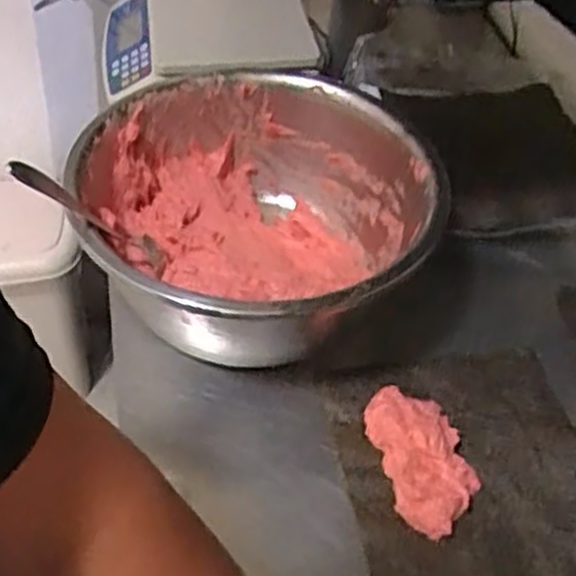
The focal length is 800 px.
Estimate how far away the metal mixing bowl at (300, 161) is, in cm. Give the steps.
Endpoints: (71, 220), (446, 220)
Real size ~ 31.6 cm
Size in the image = 446 - 71 = 375 px
Depth = focal length * real size / size in the image = 800 * 31.6 / 375 = 67.4 cm
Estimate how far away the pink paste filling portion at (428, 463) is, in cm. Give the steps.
Endpoints: (384, 386), (450, 534)
Real size ~ 11.7 cm
Size in the image = sqrt((450 - 384)**2 + (534 - 386)**2) = 162 px
Depth = focal length * real size / size in the image = 800 * 11.7 / 162 = 57.8 cm
